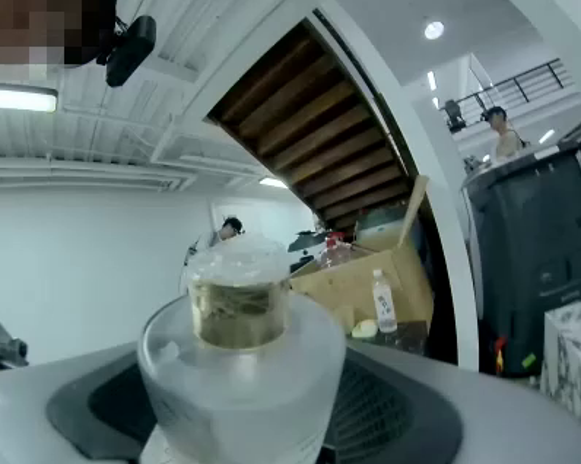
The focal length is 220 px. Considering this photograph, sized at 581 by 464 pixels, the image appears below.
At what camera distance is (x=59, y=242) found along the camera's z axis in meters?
1.538

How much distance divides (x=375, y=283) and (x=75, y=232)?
2.768m

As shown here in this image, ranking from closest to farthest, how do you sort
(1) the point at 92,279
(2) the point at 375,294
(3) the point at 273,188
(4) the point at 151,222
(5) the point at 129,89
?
(2) the point at 375,294
(5) the point at 129,89
(1) the point at 92,279
(4) the point at 151,222
(3) the point at 273,188

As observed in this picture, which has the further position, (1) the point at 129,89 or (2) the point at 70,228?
(2) the point at 70,228

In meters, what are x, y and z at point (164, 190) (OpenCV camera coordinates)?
(-1.727, -0.589, 2.698)

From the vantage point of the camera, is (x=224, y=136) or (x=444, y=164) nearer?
(x=444, y=164)

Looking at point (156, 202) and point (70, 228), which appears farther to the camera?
point (156, 202)

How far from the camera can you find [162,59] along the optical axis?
1.270 meters

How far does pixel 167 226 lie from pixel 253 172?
1.558 meters

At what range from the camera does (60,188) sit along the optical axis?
5.344 feet

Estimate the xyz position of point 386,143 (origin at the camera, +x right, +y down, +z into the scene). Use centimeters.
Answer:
(99.6, -88.7, 215.5)

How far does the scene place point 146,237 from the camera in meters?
2.359

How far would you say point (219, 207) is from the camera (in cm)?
338.8

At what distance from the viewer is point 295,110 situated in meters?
2.009

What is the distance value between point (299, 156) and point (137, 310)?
2.529m

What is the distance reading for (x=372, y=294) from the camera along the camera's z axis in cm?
84.7

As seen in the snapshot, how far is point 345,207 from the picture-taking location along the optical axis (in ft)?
9.823

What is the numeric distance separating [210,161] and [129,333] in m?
2.291

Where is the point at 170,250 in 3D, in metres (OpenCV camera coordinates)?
(-1.542, 0.241, 2.564)

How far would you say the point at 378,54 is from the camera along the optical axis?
0.951 m

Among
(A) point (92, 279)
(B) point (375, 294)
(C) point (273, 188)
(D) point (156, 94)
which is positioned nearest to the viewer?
(B) point (375, 294)

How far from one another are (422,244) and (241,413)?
1.979 m

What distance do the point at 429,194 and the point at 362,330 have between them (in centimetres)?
63.0
